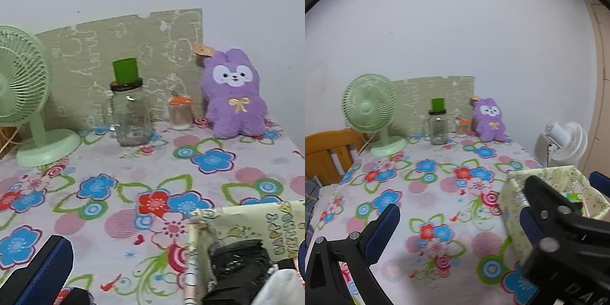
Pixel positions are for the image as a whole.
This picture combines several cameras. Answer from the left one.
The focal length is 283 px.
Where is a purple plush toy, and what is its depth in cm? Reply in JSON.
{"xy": [235, 96], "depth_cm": 58.9}
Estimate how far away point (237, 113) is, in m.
0.584
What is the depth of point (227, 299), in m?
0.171
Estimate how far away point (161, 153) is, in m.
0.574
